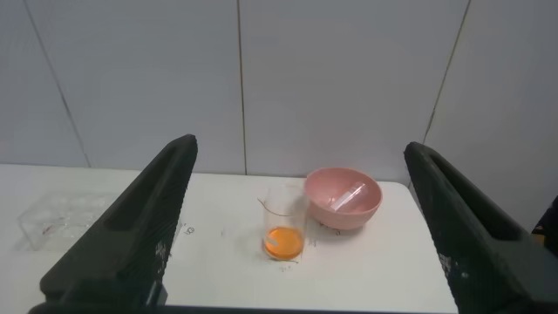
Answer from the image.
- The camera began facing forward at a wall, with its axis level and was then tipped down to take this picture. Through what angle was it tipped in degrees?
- 32 degrees
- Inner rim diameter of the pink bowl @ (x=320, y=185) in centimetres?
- 14 cm
